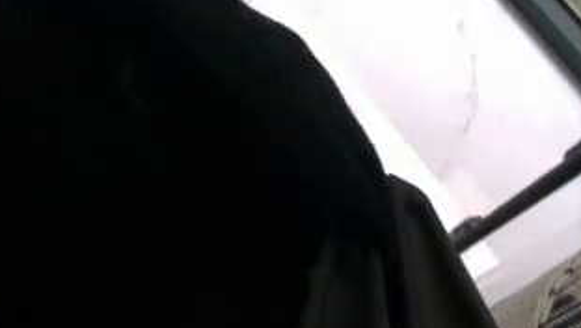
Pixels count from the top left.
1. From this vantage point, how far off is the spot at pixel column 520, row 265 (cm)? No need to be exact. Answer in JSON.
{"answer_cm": 123}
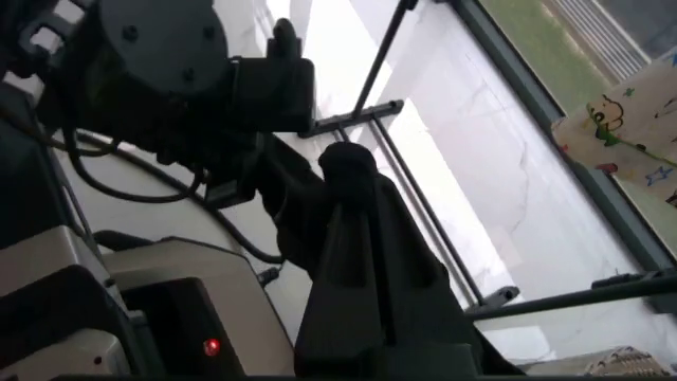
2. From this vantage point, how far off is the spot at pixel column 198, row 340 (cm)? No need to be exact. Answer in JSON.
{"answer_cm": 61}
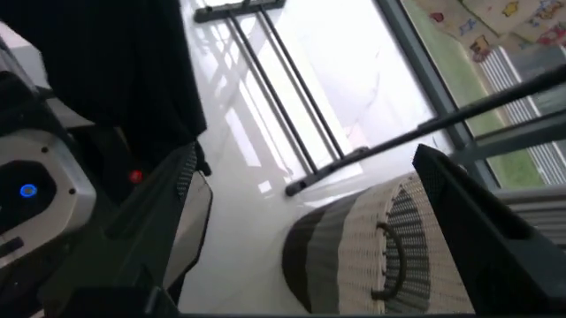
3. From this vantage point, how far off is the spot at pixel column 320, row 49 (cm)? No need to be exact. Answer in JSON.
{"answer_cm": 127}
